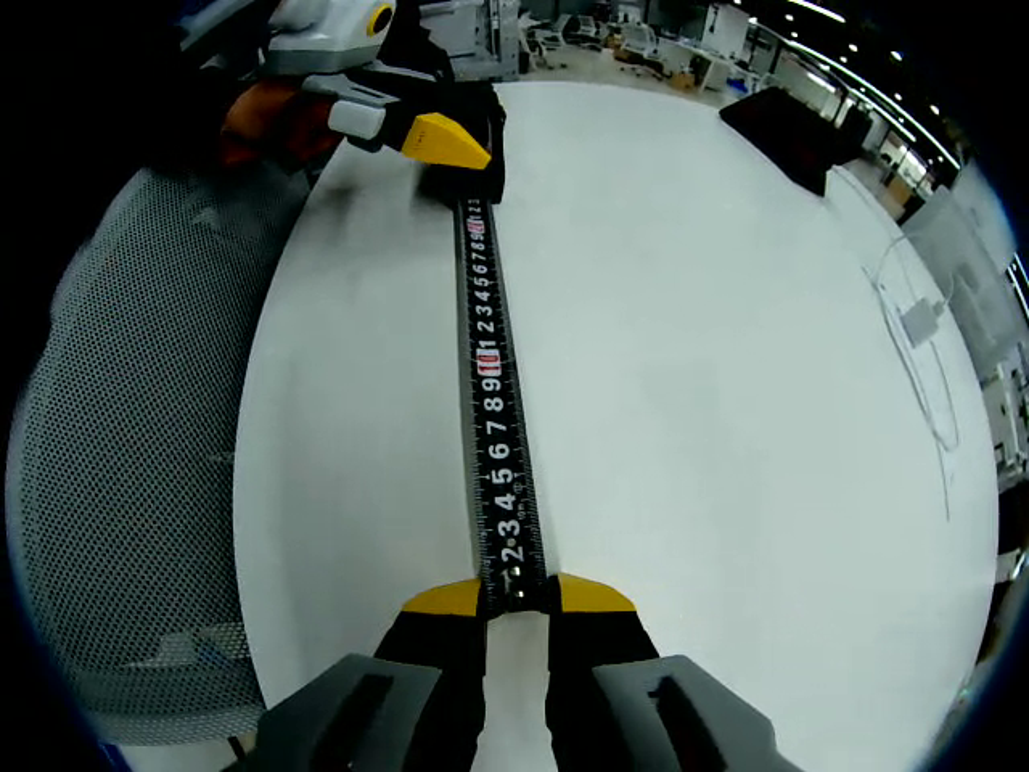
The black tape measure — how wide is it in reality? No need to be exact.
2 cm
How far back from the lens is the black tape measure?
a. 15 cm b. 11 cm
b. 11 cm
